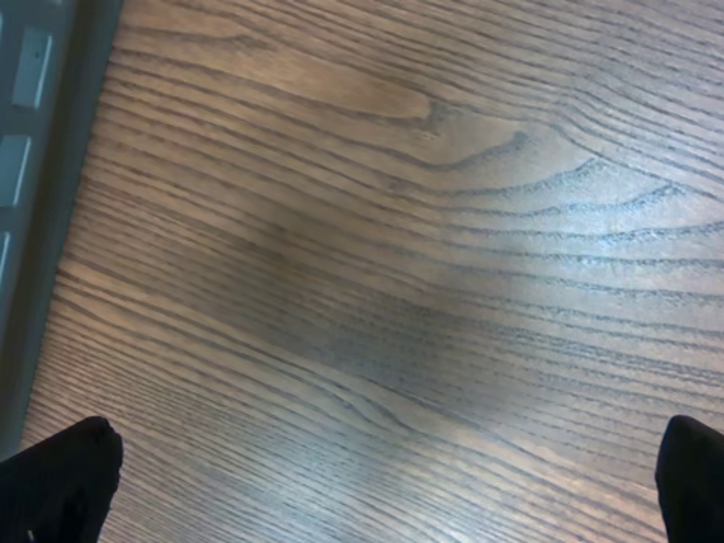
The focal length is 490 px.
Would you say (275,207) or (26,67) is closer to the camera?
(26,67)

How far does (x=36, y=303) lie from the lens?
0.737 ft

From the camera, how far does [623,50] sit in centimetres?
18.4

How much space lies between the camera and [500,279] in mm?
203

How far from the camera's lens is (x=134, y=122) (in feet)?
0.728

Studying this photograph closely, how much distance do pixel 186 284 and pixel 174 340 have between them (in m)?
0.028

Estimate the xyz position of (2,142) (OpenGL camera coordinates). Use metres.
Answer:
(-0.121, 0.043, -0.168)

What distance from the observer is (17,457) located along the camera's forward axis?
76 millimetres

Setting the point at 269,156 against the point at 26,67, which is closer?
the point at 26,67

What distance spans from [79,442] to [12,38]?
0.140m

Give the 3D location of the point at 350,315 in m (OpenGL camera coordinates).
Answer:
(-0.005, -0.020, -0.216)

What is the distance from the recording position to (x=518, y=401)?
209 mm

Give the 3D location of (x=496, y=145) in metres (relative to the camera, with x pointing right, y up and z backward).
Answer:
(0.055, 0.051, -0.197)

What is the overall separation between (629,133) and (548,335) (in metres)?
0.087

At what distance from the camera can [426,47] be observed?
196mm

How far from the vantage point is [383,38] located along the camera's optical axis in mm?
199

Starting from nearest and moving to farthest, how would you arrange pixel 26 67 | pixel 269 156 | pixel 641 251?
pixel 26 67
pixel 641 251
pixel 269 156

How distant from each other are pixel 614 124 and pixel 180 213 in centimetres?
18.7

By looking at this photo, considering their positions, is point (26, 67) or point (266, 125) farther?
point (266, 125)

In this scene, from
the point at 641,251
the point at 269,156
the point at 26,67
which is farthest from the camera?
the point at 269,156

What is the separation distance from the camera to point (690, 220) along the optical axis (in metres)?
0.187

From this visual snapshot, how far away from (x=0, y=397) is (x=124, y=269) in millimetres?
75
